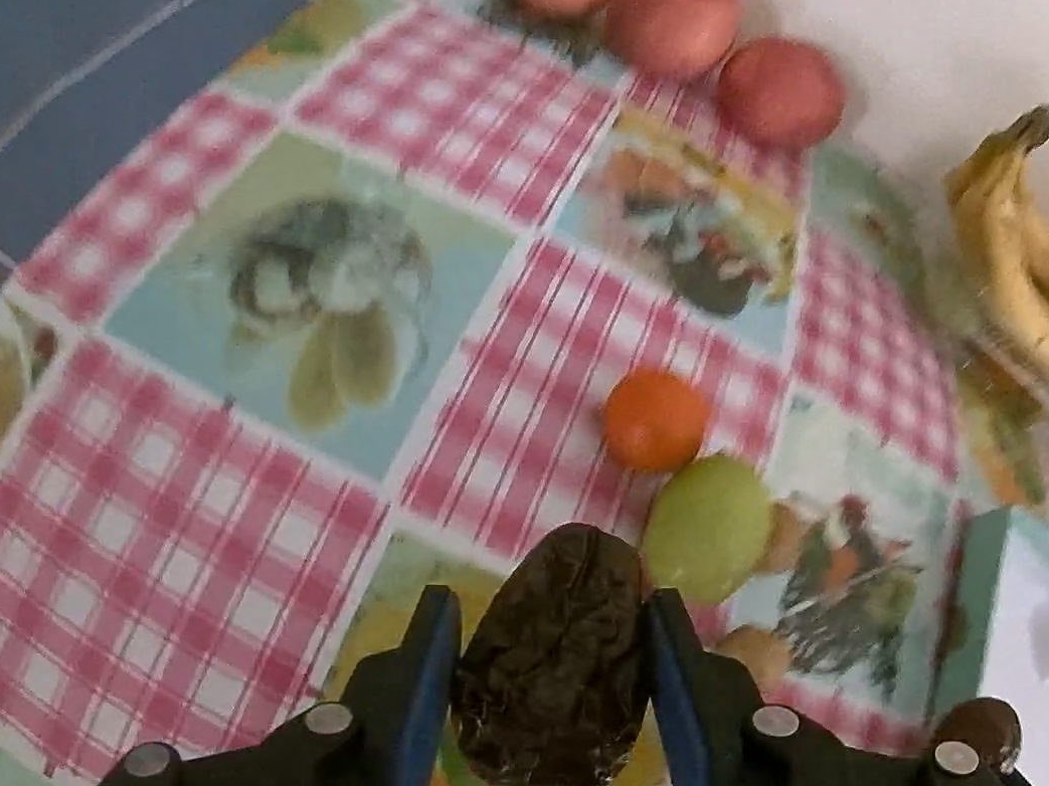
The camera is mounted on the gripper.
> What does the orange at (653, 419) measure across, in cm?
3.6 cm
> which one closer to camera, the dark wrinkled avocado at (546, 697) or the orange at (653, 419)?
the dark wrinkled avocado
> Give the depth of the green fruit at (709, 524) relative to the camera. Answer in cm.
18.6 cm
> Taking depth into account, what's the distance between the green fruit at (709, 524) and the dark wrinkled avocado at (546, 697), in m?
0.105 m
